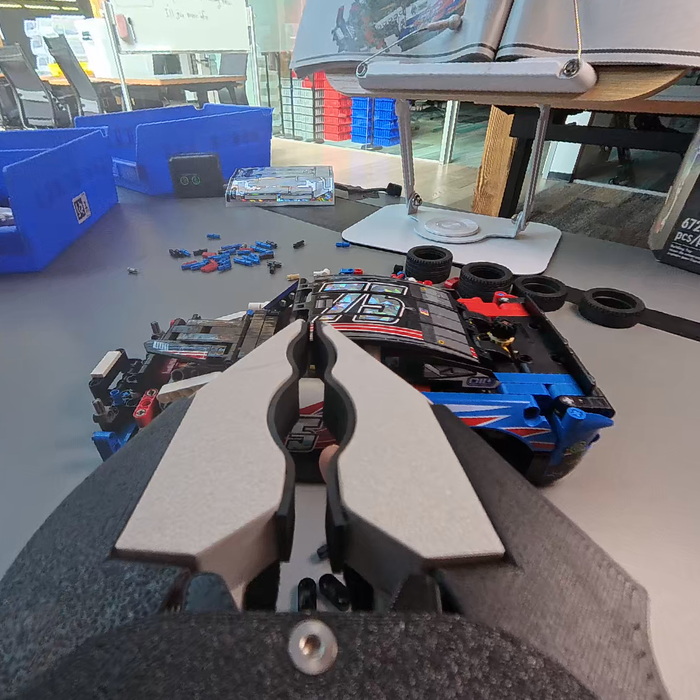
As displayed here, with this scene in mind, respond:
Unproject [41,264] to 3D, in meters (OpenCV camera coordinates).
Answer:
(-0.326, -0.089, 0.404)

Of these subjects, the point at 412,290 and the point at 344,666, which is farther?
the point at 412,290

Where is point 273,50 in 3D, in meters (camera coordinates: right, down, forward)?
(-0.944, -3.599, 4.960)

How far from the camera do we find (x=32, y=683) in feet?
0.147

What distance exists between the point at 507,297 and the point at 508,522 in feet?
0.736

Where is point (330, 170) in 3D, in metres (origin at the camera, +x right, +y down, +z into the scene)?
(-0.035, -0.288, 0.666)

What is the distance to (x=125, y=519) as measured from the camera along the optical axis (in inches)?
2.54

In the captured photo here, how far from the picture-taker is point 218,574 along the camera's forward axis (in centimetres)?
6.2

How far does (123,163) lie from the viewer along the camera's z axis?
0.617 meters

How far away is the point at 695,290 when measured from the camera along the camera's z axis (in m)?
0.395

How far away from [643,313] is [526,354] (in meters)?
0.200

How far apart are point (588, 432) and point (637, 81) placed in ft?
0.945

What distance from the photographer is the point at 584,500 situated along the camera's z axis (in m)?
0.205

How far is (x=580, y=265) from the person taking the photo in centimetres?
43.6

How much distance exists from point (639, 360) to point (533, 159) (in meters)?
0.224

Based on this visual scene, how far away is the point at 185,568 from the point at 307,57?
21.23 inches

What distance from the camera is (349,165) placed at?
414.7cm

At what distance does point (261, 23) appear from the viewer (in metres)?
4.879
